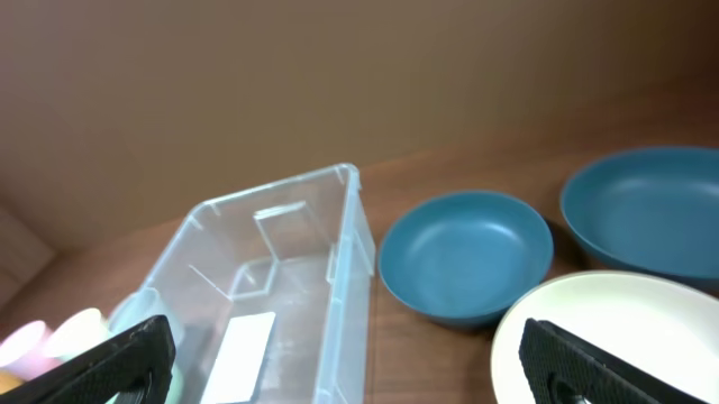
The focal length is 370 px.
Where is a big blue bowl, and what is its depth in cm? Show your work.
Pixel: (465, 250)
Edges: (407, 305), (524, 202)
Span in the image = sqrt((524 - 407)^2 + (305 - 202)^2) = 156 px
Actual span: about 19.3 cm
Distance from the camera = focal length * actual span / span in the image = 370 * 19.3 / 156 = 45.8 cm
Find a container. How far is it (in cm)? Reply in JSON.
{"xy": [267, 253], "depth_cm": 61.2}
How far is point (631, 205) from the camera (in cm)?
44.4
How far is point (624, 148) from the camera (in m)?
0.535
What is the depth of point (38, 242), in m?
0.958
